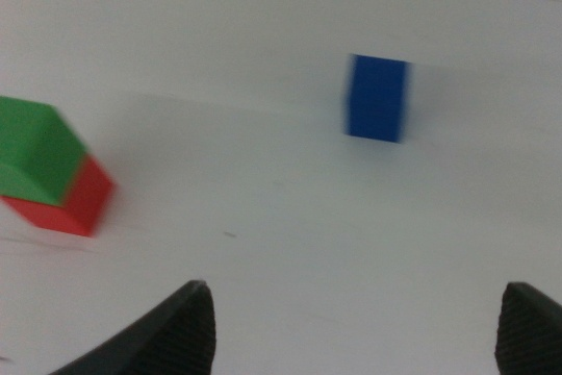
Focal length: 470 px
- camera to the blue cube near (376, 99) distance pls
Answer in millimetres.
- It's 388 mm away.
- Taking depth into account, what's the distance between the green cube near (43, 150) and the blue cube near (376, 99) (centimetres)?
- Close to 24.5 cm.
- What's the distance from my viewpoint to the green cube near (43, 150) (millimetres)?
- Roughly 310 mm from the viewpoint.
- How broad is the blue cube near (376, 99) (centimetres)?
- Close to 4.5 cm.
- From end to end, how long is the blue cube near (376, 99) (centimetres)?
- I'd put the blue cube near (376, 99) at 6.9 cm.
